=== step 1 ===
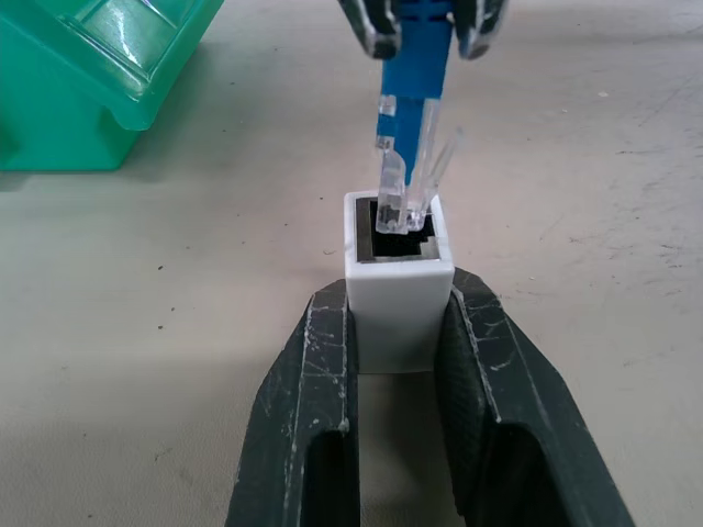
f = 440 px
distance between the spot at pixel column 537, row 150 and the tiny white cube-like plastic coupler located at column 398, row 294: 9cm
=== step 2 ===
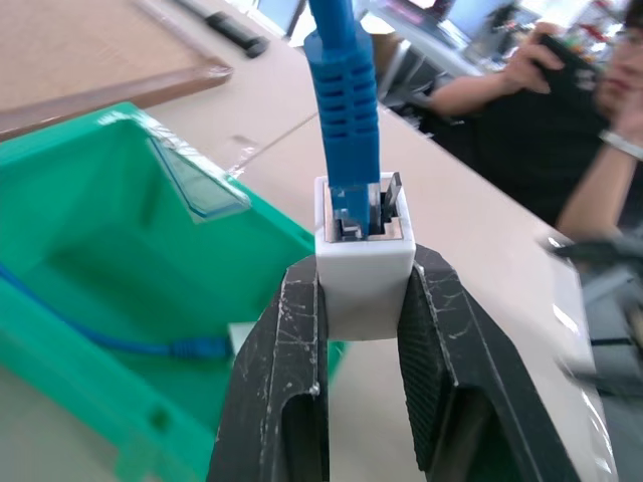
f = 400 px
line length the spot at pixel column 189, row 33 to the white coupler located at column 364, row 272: 50cm
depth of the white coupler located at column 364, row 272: 8cm
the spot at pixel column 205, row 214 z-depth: 22cm
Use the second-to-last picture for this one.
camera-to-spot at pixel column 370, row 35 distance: 5cm
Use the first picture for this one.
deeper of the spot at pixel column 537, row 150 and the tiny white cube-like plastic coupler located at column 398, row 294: The spot at pixel column 537, row 150
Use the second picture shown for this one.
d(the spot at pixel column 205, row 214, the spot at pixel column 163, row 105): 20cm
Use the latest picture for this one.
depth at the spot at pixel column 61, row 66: 32cm
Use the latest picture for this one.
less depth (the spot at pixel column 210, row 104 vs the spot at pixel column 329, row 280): The spot at pixel column 329, row 280
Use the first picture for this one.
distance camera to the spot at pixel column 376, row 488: 8cm
